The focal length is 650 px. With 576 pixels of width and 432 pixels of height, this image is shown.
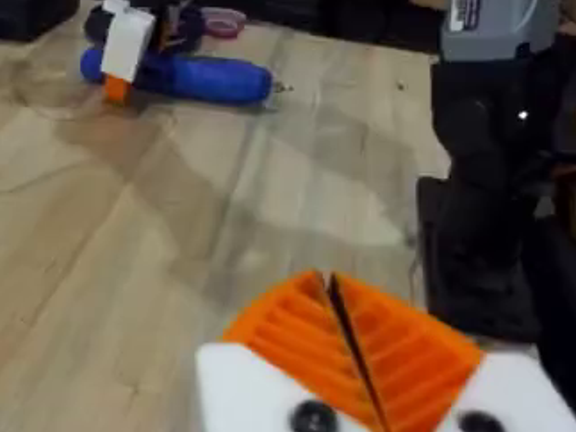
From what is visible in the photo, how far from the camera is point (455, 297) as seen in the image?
18.31 inches

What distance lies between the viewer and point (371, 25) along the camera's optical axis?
1.69 metres

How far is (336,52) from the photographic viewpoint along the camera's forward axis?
90.6 centimetres

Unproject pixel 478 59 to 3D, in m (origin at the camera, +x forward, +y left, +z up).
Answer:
(0.439, -0.116, 0.096)

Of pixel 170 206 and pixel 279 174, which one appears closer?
pixel 170 206

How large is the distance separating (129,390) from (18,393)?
6.1 cm

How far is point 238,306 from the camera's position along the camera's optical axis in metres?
0.43

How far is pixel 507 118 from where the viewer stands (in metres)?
0.44

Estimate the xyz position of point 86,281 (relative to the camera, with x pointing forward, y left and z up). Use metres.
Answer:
(0.421, 0.135, -0.043)

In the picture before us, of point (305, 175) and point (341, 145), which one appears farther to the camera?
point (341, 145)

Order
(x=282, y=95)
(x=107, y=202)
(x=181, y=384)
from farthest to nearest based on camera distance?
(x=282, y=95)
(x=107, y=202)
(x=181, y=384)

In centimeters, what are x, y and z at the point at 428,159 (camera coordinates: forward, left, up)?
(67.1, -13.3, 5.3)

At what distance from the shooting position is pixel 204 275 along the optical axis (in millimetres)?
450

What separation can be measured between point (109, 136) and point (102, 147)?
23 millimetres

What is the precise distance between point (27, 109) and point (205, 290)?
31.3 cm

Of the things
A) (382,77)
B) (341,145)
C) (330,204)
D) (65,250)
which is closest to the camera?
(65,250)

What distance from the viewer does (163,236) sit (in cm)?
48.1

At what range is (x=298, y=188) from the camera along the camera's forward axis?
0.58 meters

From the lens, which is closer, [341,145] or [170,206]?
[170,206]

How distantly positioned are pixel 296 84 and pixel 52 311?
47.5 cm

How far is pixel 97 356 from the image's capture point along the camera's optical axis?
0.37m

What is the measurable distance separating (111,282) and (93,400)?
10.4cm

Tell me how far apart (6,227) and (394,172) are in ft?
1.18
